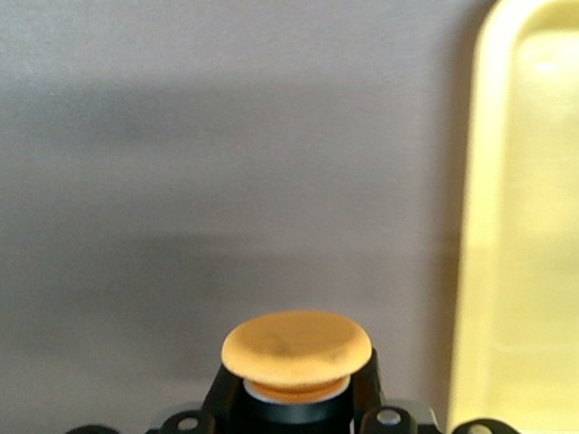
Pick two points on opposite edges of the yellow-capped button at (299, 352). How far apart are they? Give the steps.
Physical size ~ 3.9 cm
Endpoints: (221, 359), (371, 347)
Size in the image = sqrt((371 - 221)**2 + (359 - 347)**2) = 150 px
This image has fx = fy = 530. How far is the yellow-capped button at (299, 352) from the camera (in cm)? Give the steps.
Distance from the camera = focal length * physical size / size in the image = 530 * 3.9 / 150 = 13.8 cm
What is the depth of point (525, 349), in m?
0.276
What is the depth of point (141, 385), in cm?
28.6
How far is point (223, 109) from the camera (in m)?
0.252
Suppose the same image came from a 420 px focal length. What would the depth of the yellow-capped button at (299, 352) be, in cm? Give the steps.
Distance from the camera = focal length * physical size / size in the image = 420 * 3.9 / 150 = 10.9 cm
